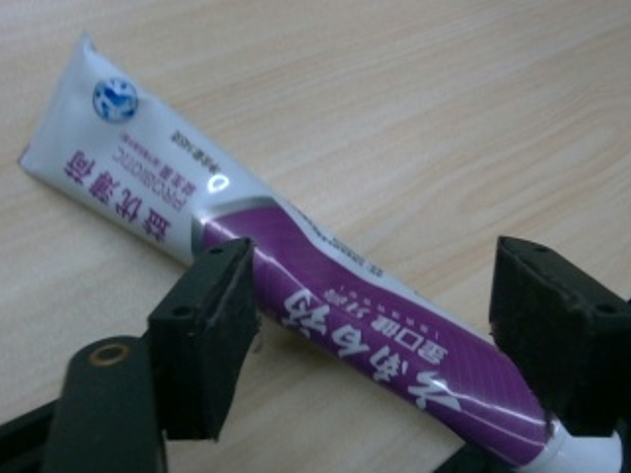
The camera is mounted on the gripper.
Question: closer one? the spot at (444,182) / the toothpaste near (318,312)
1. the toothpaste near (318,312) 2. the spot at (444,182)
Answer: 1.

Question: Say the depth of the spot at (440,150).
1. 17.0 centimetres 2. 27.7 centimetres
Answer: 1.

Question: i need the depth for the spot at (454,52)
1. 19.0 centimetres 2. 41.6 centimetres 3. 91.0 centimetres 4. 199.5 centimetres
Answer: 1.

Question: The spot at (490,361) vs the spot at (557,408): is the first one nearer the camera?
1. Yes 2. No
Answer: 2.

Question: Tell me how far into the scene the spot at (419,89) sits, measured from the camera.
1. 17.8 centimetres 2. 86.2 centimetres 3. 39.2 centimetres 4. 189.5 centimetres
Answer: 1.

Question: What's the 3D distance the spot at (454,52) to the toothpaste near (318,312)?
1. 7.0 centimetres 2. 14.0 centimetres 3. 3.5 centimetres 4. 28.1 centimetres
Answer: 2.

